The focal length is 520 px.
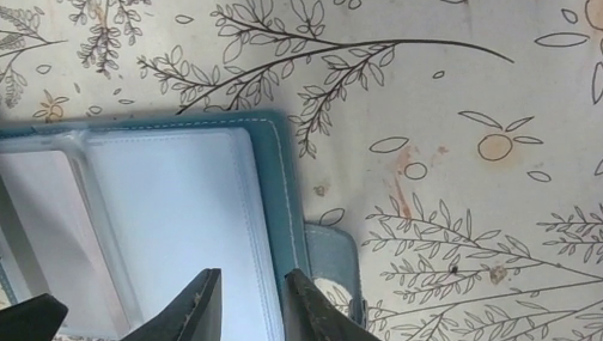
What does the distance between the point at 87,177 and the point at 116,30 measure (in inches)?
2.14

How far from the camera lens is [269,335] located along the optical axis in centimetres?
19.2

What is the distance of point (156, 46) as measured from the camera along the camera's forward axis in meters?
0.165

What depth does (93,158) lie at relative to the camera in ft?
0.592

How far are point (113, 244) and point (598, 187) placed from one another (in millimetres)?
162

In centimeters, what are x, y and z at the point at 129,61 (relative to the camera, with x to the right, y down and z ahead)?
(-5.7, -3.6, 17.0)

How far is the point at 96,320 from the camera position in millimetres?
216

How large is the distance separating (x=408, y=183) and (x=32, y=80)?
13.8 centimetres

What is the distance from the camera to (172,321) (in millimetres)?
96

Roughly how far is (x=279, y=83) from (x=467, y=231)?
73 millimetres

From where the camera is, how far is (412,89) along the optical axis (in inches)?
5.86

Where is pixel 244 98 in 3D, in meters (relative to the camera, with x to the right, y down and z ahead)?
(-0.018, -0.022, 0.164)

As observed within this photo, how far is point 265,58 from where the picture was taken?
0.514 feet

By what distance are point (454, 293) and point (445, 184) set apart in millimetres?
39

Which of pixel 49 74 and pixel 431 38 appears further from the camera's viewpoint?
pixel 49 74

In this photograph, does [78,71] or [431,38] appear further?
[78,71]

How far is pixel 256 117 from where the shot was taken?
0.160 meters

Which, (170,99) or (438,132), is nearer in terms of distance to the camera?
(438,132)

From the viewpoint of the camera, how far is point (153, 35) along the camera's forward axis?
164 mm

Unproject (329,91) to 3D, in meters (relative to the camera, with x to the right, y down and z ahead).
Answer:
(0.008, -0.023, 0.155)
